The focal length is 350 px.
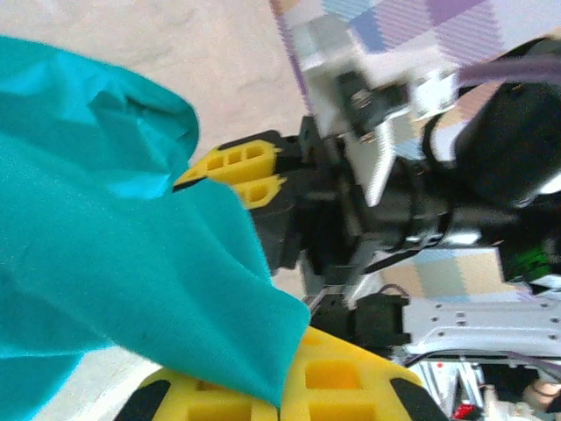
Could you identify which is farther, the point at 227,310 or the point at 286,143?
the point at 286,143

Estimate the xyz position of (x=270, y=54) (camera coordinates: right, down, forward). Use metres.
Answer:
(-0.009, -0.290, 0.635)

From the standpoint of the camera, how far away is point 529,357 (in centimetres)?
38.8

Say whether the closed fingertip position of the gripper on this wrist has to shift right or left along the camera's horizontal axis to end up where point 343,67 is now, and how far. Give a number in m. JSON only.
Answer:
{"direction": "right", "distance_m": 0.025}

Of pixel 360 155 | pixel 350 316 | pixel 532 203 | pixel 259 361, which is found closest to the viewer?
pixel 259 361

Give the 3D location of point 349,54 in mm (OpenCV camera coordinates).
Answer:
(28, -59, 128)

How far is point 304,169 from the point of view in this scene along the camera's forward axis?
6.98 inches

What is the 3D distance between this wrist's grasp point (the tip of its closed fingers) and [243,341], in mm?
26

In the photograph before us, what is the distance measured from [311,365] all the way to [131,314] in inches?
1.54

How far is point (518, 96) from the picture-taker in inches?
5.70

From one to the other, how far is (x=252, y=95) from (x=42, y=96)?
0.337m

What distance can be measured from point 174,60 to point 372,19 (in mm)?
425

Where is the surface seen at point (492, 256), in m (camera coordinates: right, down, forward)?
(0.428, 0.088, 0.673)

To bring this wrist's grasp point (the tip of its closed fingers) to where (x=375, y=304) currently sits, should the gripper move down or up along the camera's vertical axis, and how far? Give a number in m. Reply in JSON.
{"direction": "down", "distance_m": 0.091}

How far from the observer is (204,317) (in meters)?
0.072

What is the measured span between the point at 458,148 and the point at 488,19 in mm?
549

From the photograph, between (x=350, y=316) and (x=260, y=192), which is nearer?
(x=260, y=192)

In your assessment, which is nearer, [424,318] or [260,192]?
[260,192]

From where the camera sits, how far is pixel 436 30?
2.006 ft

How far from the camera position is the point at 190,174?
7.59 inches

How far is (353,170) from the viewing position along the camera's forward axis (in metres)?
0.169

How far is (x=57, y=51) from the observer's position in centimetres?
27.8

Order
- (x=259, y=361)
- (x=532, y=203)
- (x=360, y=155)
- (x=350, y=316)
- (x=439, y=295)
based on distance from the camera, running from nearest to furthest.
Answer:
(x=259, y=361), (x=360, y=155), (x=532, y=203), (x=350, y=316), (x=439, y=295)

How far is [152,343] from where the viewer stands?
2.73 inches

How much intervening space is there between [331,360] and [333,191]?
0.352 ft

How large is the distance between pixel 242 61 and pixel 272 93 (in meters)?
0.077

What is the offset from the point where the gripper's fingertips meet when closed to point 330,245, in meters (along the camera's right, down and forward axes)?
(0.027, -0.018, 0.083)
